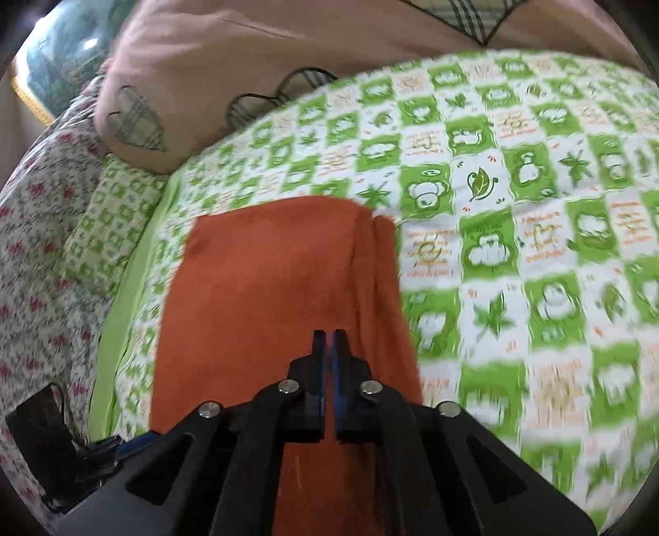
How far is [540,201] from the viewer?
0.377 ft

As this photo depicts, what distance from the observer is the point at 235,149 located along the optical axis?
1.062 feet

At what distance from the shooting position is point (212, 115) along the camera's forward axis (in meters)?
0.323

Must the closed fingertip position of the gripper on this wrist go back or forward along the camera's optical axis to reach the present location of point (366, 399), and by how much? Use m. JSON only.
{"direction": "back", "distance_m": 0.056}

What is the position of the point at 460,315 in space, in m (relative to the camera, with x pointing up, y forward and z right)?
(-0.024, 0.132, 0.077)

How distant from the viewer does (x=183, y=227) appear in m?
0.334

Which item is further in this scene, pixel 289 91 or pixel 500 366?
pixel 289 91

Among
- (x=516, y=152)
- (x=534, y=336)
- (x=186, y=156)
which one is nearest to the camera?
(x=534, y=336)

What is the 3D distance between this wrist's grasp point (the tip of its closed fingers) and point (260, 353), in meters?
0.062

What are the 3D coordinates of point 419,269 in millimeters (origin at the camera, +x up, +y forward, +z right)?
(3, 156, 59)

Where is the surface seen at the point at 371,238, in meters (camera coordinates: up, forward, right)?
(0.023, 0.160, 0.028)

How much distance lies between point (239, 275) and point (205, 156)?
317 mm

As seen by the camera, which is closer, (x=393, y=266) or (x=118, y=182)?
(x=393, y=266)

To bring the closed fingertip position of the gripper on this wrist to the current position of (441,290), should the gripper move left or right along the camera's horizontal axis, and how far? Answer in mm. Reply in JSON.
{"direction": "right", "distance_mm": 68}

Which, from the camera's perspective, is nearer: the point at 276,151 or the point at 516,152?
the point at 516,152

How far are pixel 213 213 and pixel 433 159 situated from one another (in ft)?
0.859

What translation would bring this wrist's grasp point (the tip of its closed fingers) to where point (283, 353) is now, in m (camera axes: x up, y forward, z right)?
(-0.015, 0.029, -0.030)

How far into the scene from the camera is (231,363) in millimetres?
171

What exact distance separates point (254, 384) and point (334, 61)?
1.144ft

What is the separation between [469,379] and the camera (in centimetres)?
11.3

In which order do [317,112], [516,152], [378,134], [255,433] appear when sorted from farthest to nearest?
[317,112], [378,134], [516,152], [255,433]

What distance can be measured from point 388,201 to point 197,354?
0.195 meters

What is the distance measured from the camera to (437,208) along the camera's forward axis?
0.515 feet

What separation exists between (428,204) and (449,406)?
13.4 centimetres

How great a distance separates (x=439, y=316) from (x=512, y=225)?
7.5 centimetres

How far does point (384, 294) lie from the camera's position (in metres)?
0.142

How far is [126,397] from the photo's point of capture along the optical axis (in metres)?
0.255
